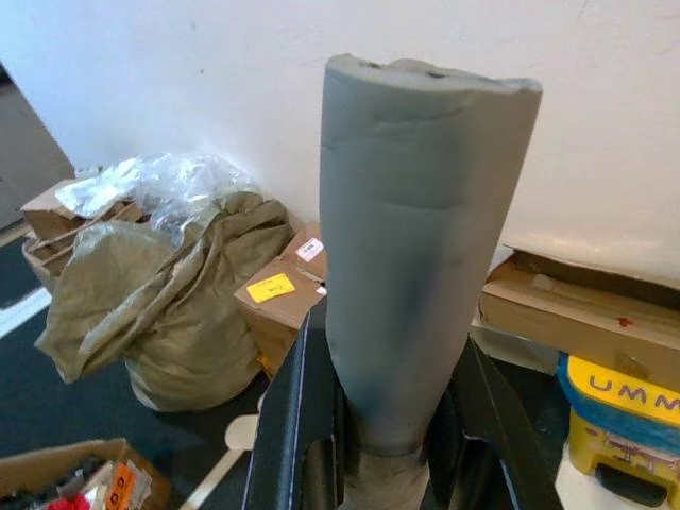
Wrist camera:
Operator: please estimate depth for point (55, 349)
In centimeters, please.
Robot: I'd say 95.0 cm.
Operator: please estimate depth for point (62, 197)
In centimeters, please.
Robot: I'd say 128.8 cm.
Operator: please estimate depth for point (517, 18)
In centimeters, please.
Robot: I'd say 58.3 cm.
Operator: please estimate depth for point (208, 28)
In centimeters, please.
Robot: I'd say 92.1 cm.
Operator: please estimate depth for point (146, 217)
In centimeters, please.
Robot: I'd say 124.4 cm.
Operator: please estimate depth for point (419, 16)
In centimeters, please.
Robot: I'd say 65.7 cm.
